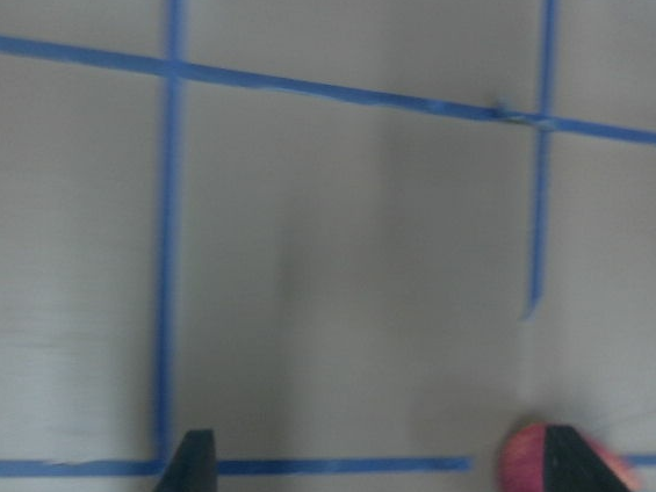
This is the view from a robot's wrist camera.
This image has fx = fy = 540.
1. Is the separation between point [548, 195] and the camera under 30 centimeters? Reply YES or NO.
NO.
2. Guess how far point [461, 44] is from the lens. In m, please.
0.348 meters.
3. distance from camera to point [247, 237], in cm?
33.8 centimeters.
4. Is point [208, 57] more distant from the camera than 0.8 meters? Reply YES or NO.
NO.
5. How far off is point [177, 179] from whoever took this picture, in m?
0.331 meters.
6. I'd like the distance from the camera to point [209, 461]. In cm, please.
14.2 centimeters.
